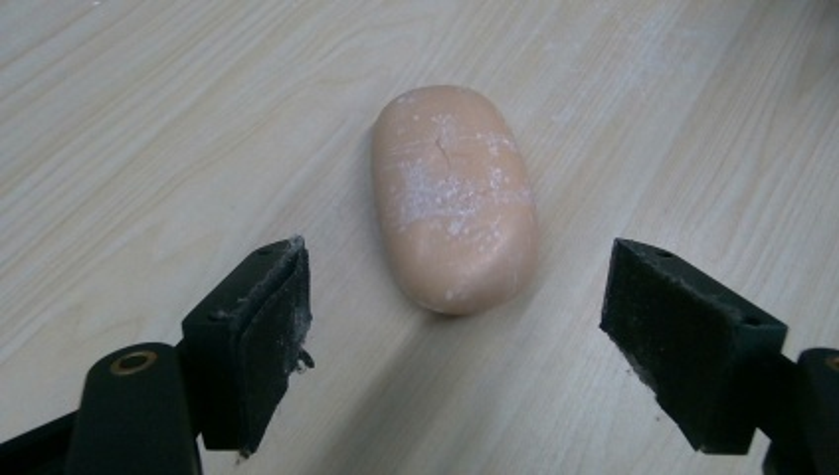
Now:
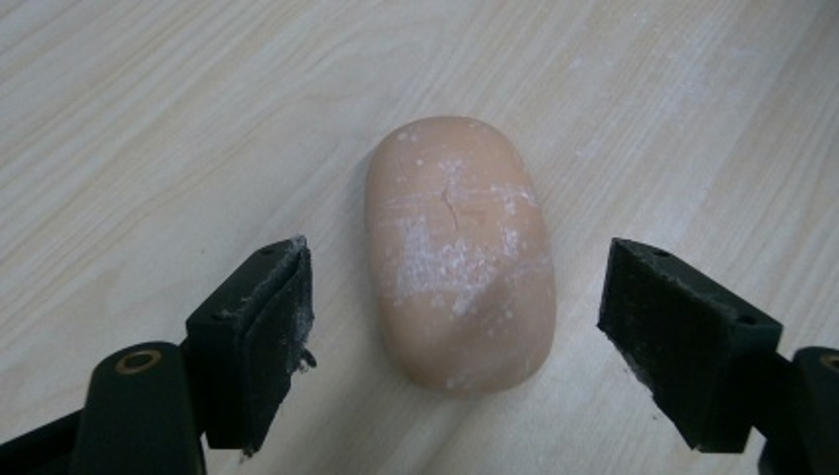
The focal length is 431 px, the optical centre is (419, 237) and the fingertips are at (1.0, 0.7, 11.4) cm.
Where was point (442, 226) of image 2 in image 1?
[437, 166]
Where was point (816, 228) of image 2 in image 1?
[768, 172]
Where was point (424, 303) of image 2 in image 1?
[424, 227]
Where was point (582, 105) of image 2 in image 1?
[556, 80]
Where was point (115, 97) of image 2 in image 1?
[157, 88]
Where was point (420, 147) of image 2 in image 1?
[416, 106]
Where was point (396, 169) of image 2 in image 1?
[397, 124]
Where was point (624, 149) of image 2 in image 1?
[594, 113]
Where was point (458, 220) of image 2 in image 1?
[450, 161]
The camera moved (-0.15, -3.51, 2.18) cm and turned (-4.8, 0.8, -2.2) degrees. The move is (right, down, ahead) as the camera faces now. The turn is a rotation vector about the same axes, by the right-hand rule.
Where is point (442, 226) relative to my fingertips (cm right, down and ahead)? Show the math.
Same point in image 1: (437, 166)
Lens distortion: small
With the camera's turn undone = (437, 166) rotated by (4.8, -0.8, 2.2) degrees = (435, 129)
Disparity in y = 129 - 226 = -97 px
Pixels from centre = 129 - 237 = -108 px
Depth = (focal length * move down - pixels from centre * move ahead) / disparity = (431 * (-3.51) - (-108) * 2.18) / (-97) = (-1512.81 - (-235.44)) / (-97) = -1277.37 / (-97) = 13.2 cm
Right of the camera = (x - centre x) * depth / focal length = (442 - 419) * 13.2 / 431 = 0.7 cm
Down from the camera = (y - centre y) * depth / focal length = (226 - 237) * 13.2 / 431 = -0.3 cm
From the fingertips = (right, down, depth) - fingertips = (0.7, -0.3, 13.2) - (1.0, 0.7, 11.4) = (-0.3, -1.0, 1.8) cm
Is that point where the fingertips would close? no
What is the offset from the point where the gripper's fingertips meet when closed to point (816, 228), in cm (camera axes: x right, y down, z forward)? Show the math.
Same point in image 1: (768, 172)
Lens distortion: small
With the camera's turn undone = (768, 172) rotated by (4.8, -0.8, 2.2) degrees = (766, 149)
Disparity in y = 149 - 228 = -79 px
Pixels from centre = 149 - 237 = -88 px
Depth = (focal length * move down - pixels from centre * move ahead) / disparity = (431 * (-3.51) - (-88) * 2.18) / (-79) = (-1512.81 - (-191.84)) / (-79) = -1320.97 / (-79) = 16.7 cm
Right of the camera = (x - centre x) * depth / focal length = (816 - 419) * 16.7 / 431 = 15.4 cm
Down from the camera = (y - centre y) * depth / focal length = (228 - 237) * 16.7 / 431 = -0.3 cm
From the fingertips = (right, down, depth) - fingertips = (15.4, -0.3, 16.7) - (1.0, 0.7, 11.4) = (14.4, -1.0, 5.3) cm
Is that point where the fingertips would close? no
